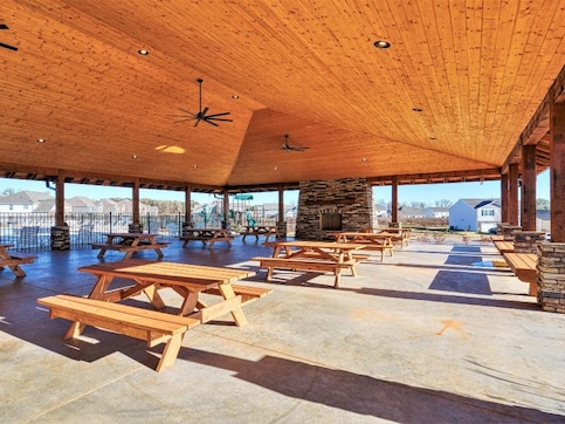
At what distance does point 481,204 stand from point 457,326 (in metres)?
38.1

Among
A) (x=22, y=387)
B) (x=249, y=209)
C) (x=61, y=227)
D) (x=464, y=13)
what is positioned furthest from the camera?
(x=249, y=209)

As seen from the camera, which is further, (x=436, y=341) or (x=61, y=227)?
(x=61, y=227)

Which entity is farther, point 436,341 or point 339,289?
point 339,289

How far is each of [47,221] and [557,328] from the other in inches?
898

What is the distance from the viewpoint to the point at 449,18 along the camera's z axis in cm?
331

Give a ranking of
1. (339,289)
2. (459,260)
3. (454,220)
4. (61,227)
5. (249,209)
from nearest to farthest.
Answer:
(339,289)
(459,260)
(61,227)
(249,209)
(454,220)

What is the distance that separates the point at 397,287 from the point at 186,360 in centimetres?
429

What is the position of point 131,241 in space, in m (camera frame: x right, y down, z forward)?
(-4.54, 0.89, 10.30)

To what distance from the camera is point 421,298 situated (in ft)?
18.3

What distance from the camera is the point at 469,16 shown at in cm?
327

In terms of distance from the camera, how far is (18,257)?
685cm

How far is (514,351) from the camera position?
349cm

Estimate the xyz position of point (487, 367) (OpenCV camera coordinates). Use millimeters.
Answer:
(1671, 1280, 3121)

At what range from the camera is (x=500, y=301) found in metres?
5.47

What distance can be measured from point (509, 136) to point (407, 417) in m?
8.28

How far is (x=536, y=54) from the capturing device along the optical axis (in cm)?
403

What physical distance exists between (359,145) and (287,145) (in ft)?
8.79

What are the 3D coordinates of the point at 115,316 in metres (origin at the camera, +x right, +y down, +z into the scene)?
(-1.39, 0.87, 2.83)

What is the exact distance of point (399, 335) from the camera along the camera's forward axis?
384 centimetres

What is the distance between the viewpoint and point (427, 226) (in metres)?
31.7

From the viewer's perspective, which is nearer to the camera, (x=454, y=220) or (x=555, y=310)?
(x=555, y=310)

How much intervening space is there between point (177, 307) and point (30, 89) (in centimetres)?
609
